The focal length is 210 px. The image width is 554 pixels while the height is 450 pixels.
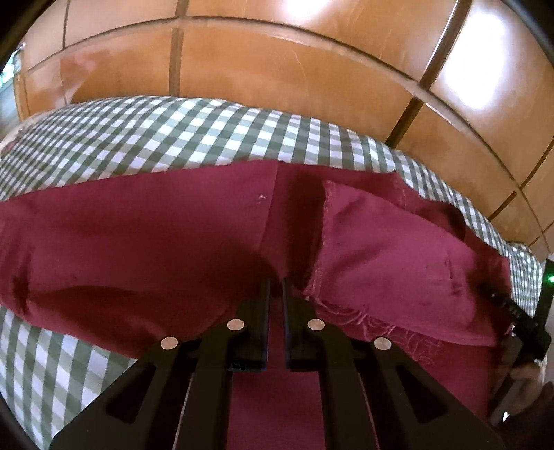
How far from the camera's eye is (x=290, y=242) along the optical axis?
5.90 inches

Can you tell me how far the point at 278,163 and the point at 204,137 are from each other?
97mm

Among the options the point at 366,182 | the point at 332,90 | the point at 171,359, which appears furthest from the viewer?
the point at 332,90

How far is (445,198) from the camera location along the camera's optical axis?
284mm

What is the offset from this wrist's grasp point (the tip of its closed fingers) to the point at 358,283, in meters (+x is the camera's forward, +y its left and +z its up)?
(0.007, -0.056, -0.003)

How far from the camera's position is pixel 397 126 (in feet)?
0.930

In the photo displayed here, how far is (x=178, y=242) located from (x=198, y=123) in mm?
169

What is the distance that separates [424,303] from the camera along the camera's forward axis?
0.466ft

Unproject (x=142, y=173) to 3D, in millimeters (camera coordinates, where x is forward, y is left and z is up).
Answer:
(162, 124, 51)

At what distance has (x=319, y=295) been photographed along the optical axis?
5.18 inches

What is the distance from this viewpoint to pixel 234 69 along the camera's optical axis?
10.04 inches

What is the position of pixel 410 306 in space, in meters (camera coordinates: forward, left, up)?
(0.139, -0.106, -0.061)

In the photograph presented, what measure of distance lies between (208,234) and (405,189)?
0.220 metres

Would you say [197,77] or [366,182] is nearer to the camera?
[366,182]

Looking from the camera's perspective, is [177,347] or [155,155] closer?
[177,347]

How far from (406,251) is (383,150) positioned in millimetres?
205

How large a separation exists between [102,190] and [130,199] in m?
0.037

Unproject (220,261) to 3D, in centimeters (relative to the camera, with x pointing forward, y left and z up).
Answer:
(13.4, 3.7, -2.1)

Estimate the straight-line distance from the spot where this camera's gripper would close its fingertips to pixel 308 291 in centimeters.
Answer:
2.0

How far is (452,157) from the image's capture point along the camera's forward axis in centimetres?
28.8

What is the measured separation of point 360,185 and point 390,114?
183 millimetres

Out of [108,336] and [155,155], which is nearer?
[108,336]

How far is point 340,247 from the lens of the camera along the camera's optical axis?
5.70 inches

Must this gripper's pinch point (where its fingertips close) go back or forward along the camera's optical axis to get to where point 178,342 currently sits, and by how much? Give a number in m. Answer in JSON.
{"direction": "back", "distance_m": 0.064}

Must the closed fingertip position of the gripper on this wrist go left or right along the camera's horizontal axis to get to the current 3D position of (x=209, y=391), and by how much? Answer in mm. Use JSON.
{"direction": "left", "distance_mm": 19}

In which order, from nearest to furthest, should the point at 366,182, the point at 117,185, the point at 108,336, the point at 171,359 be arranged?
the point at 171,359 < the point at 108,336 < the point at 117,185 < the point at 366,182

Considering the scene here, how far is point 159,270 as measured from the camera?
0.121 metres
